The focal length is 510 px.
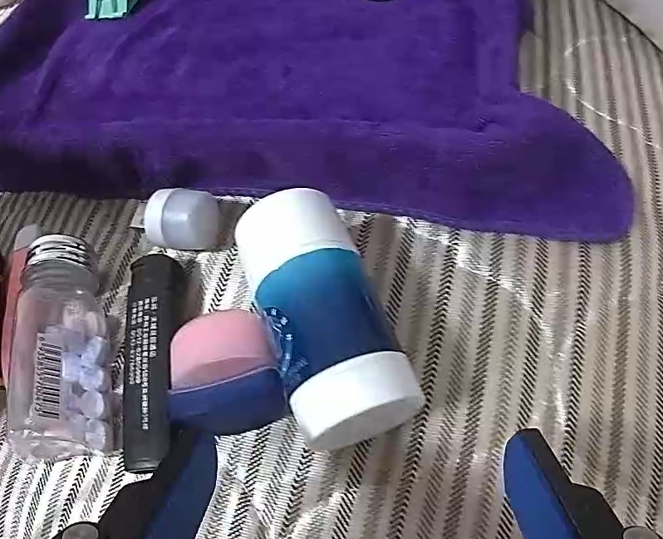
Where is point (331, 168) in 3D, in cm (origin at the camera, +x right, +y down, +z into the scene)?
(0.0, -3.4, 17.1)

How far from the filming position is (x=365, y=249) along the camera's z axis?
181 mm

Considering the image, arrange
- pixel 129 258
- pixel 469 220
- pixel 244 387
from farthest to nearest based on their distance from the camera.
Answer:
pixel 129 258 → pixel 469 220 → pixel 244 387

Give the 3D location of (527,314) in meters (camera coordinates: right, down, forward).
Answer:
(0.065, 0.014, 0.159)

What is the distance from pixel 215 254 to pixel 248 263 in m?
0.041

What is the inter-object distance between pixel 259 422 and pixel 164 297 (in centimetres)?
5.7

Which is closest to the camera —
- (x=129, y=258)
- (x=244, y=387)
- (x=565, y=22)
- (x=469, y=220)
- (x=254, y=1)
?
(x=244, y=387)

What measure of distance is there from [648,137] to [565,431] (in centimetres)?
13.6

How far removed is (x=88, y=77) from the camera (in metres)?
0.265

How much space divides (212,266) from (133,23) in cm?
20.2

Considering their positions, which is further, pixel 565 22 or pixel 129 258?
pixel 565 22

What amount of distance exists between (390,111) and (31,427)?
0.587ft

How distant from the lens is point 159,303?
0.568 ft

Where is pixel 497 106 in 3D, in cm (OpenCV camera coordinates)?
(5.3, -5.4, 15.4)

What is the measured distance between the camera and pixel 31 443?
5.48 inches

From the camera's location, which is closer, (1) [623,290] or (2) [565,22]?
(1) [623,290]

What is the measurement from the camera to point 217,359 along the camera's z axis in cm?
15.2

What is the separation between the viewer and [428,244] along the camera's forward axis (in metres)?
0.178

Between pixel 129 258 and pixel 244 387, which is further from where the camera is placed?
pixel 129 258

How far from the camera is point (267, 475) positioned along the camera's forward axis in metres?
0.148

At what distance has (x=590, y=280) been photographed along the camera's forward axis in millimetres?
160

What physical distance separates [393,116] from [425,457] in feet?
0.440

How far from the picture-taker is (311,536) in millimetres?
137
